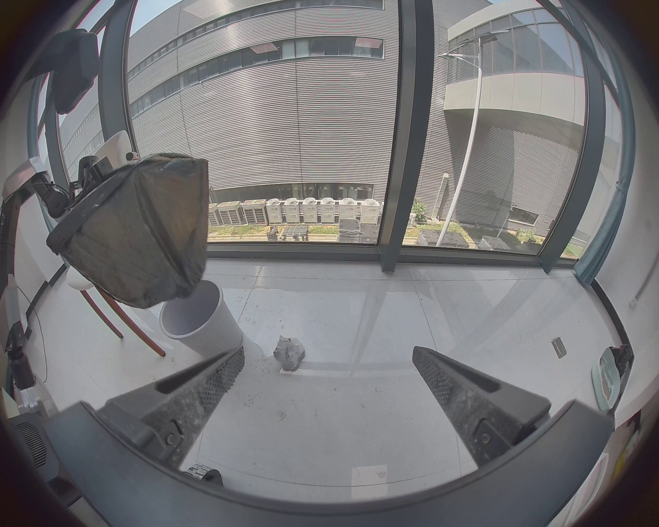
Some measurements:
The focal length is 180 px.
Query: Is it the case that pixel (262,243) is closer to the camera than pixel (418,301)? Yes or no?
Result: No.
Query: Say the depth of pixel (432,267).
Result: 92.7 centimeters.
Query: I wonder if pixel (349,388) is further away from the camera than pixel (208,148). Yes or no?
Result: No.
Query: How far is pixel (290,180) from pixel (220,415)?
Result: 96.3 centimeters.
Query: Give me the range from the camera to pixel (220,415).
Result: 40.2 centimeters.
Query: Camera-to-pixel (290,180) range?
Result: 78.2 centimeters.
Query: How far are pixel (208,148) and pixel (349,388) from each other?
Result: 116.1 centimeters.
